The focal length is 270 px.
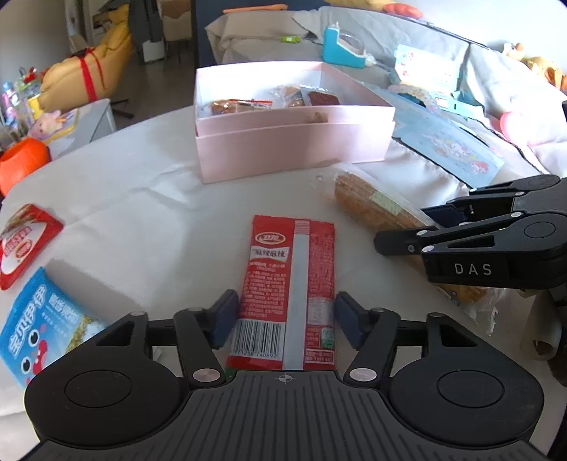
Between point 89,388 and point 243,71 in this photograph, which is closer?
point 89,388

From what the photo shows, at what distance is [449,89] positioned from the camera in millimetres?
781

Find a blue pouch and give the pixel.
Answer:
[39,319]

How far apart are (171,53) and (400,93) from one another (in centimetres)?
331.9

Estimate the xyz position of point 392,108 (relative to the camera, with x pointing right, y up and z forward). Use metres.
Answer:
(0.110, 0.127, 0.231)

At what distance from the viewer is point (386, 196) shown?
7.52 inches

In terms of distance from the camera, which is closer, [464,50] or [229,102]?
[229,102]

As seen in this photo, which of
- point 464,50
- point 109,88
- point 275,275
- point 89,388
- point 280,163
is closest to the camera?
point 89,388

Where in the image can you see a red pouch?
[25, 241]

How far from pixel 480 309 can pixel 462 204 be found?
0.262ft

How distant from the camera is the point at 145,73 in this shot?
7.872ft

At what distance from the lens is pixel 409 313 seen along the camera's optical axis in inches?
6.35

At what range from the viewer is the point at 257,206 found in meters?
0.22

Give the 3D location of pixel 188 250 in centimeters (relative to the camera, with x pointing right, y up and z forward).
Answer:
(-7.1, -1.2, 18.9)

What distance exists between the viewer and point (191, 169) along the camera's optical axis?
254 mm

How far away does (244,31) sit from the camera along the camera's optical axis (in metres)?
1.22

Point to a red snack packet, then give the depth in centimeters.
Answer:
[291, 270], 17.1 centimeters

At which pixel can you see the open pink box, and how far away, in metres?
(294, 142), 0.232 metres

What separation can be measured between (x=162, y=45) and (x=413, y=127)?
364.5 centimetres

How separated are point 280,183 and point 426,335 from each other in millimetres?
191

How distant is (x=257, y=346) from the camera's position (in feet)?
0.45
